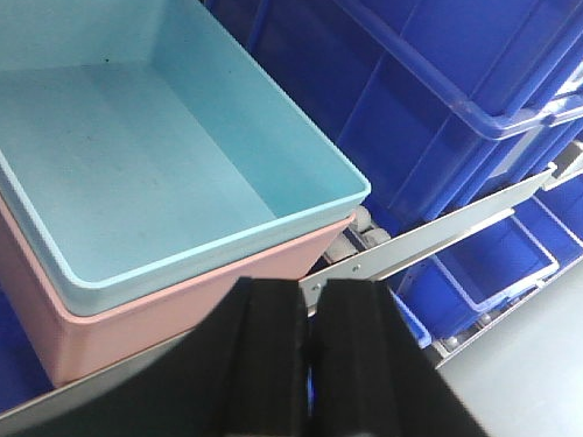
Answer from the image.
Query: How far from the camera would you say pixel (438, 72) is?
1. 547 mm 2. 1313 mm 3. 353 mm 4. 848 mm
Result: 1
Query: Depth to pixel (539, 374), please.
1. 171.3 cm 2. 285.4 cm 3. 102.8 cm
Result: 1
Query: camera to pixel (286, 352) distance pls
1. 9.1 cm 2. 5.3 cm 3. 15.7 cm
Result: 1
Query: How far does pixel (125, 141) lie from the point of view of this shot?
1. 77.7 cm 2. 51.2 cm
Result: 2
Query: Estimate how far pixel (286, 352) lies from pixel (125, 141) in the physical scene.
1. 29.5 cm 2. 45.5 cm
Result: 2
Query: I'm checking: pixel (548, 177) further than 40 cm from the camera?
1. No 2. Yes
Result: 2
